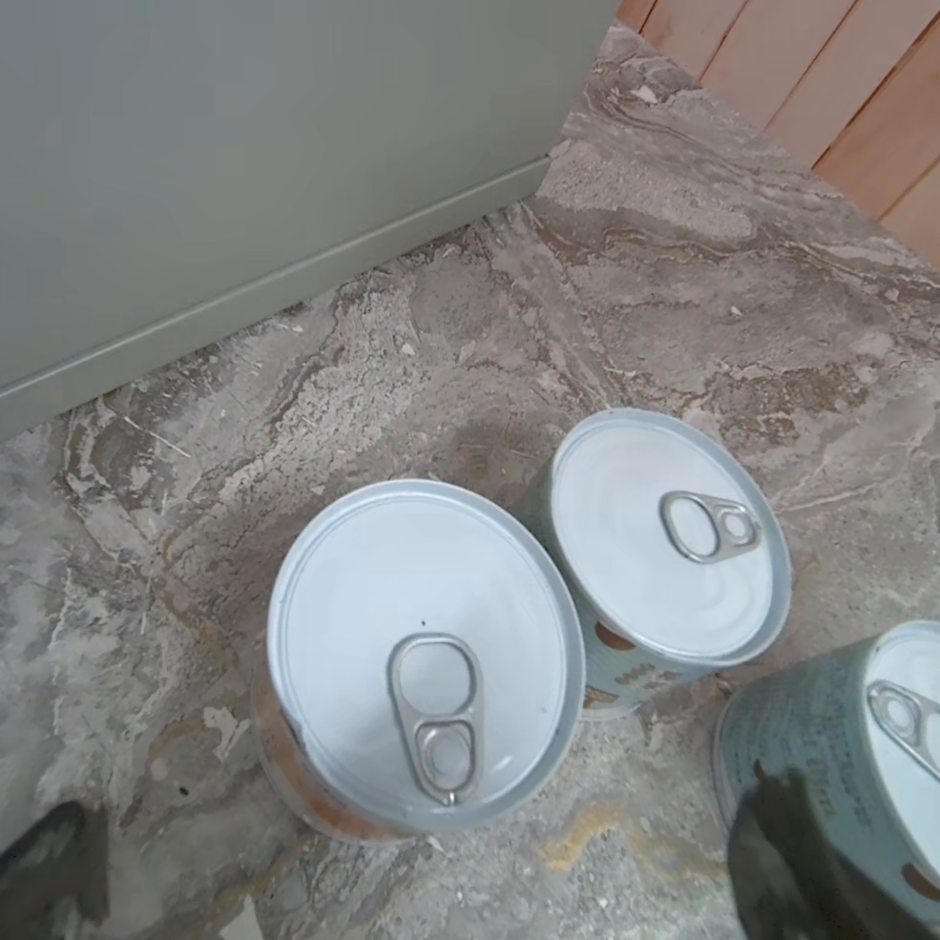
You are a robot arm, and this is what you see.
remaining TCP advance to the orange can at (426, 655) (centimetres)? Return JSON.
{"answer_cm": 5.1}

